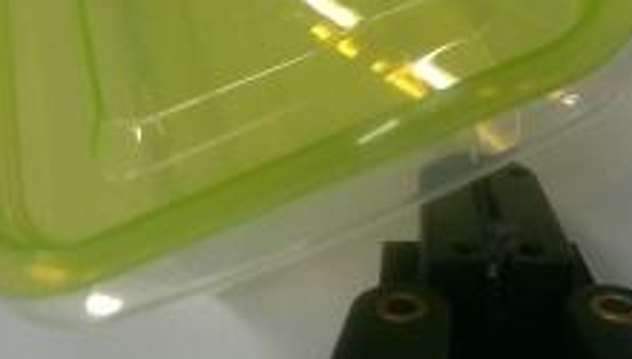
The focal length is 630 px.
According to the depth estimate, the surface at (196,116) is 14.9 centimetres from the camera.
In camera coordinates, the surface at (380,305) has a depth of 7.3 centimetres.
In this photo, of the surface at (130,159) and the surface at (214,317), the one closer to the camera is the surface at (214,317).
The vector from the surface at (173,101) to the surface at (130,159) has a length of 1.7 centimetres.
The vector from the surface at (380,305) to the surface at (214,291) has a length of 5.4 centimetres.
